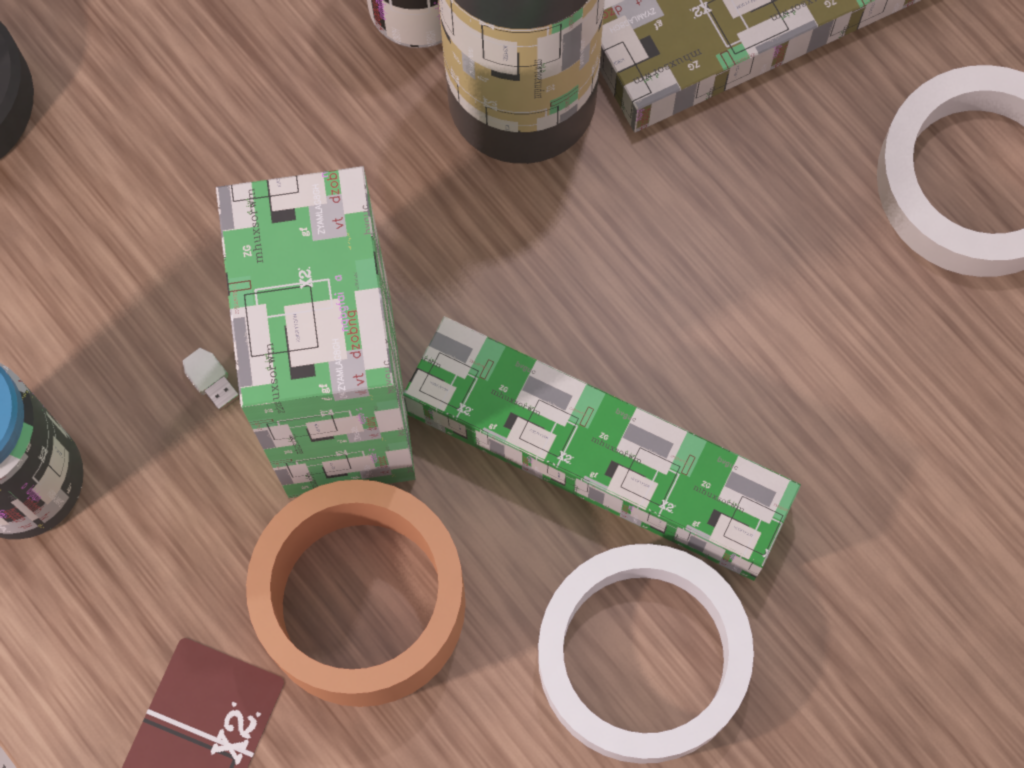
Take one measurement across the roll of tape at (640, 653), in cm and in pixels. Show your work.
Real size ≈ 9.8 cm
Opposite edges: (538, 653), (752, 653)
Size in the image = 752 − 538 = 214 px
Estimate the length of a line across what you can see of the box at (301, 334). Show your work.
Real size ≈ 6.8 cm
Opposite edges: (234, 344), (393, 322)
Size in the image = √((393 − 234)² + (344 − 322)²) = 161 px
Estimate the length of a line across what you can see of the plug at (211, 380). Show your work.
Real size ≈ 3.0 cm
Opposite edges: (192, 354), (228, 403)
Size in the image = √((228 − 192)² + (403 − 354)²) = 61 px
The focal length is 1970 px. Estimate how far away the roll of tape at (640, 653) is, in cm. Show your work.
Depth = focal length × real size / size in the image = 1970 × 9.8 / 214 = 90.2 cm
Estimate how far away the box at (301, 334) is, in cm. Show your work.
Depth = focal length × real size / size in the image = 1970 × 6.8 / 161 = 83.2 cm
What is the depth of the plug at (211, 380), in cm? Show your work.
Depth = focal length × real size / size in the image = 1970 × 3.0 / 61 = 96.9 cm
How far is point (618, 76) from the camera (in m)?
0.977
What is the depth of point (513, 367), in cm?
92.4
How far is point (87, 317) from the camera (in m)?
0.974
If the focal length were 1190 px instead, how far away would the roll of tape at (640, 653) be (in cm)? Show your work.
Depth = focal length × real size / size in the image = 1190 × 9.8 / 214 = 54.5 cm
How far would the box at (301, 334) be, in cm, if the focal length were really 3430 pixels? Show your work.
Depth = focal length × real size / size in the image = 3430 × 6.8 / 161 = 144.9 cm
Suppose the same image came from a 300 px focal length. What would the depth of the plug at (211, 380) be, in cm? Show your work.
Depth = focal length × real size / size in the image = 300 × 3.0 / 61 = 14.8 cm
